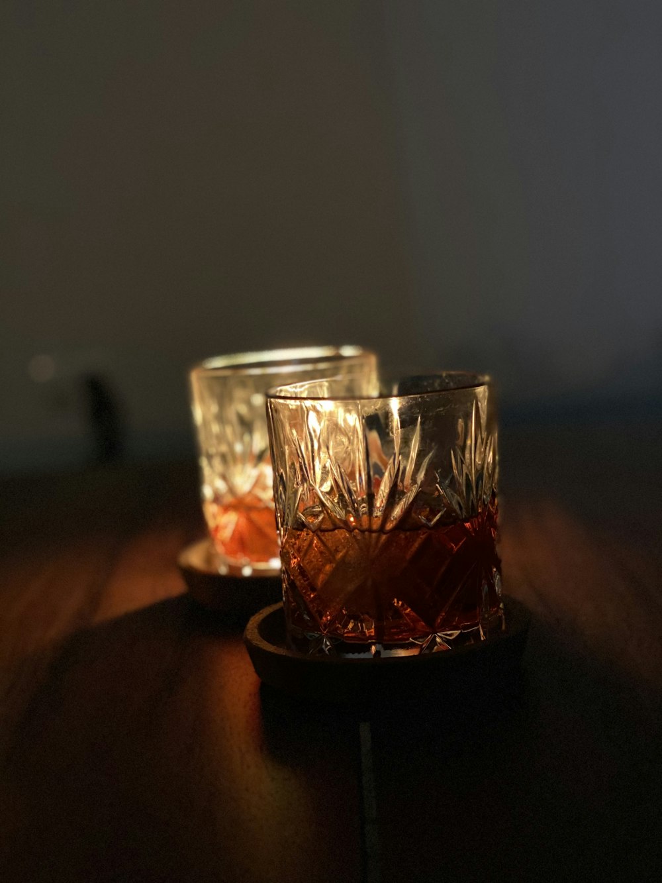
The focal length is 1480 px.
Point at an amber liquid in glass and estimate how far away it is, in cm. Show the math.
Position in the image: (392, 583)
Edge pixels: (284, 591), (498, 572)
Apparent size = √((498 − 284)² + (591 − 572)²) = 215 px
Actual size ≈ 7.8 cm
Distance = focal length × actual size / apparent size = 1480 × 7.8 / 215 = 53.7 cm
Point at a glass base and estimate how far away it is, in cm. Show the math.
Position in the image: (394, 649)
Edge pixels: (290, 649), (504, 630)
Apparent size = √((504 − 290)² + (649 − 630)²) = 215 px
Actual size ≈ 7.8 cm
Distance = focal length × actual size / apparent size = 1480 × 7.8 / 215 = 53.7 cm
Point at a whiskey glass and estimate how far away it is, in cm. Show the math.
Position in the image: (388, 515)
Edge pixels: (383, 385), (391, 655)
Apparent size = √((391 − 383)² + (655 − 385)²) = 270 px
Actual size ≈ 9.9 cm
Distance = focal length × actual size / apparent size = 1480 × 9.9 / 270 = 54.3 cm
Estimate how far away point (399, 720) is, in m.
0.514
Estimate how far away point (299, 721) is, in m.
0.522
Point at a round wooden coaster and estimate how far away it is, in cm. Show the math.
Position in the image: (384, 671)
Edge pixels: (254, 666), (519, 663)
Apparent size = √((519 − 254)² + (666 − 663)²) = 265 px
Actual size ≈ 9.3 cm
Distance = focal length × actual size / apparent size = 1480 × 9.3 / 265 = 51.9 cm
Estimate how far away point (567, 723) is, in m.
0.505
